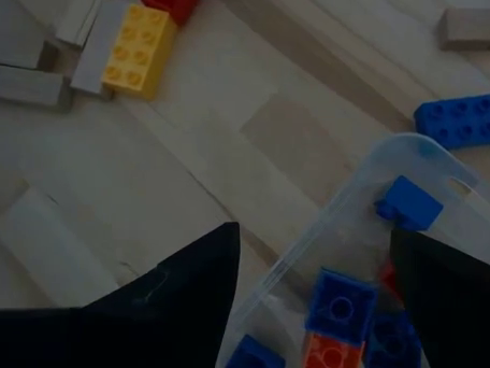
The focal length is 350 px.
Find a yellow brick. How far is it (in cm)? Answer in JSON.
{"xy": [141, 50], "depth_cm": 25.2}
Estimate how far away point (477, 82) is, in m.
0.258
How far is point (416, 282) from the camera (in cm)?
8.9
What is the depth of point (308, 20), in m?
0.271
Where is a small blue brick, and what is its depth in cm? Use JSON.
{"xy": [475, 121], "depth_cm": 23.3}
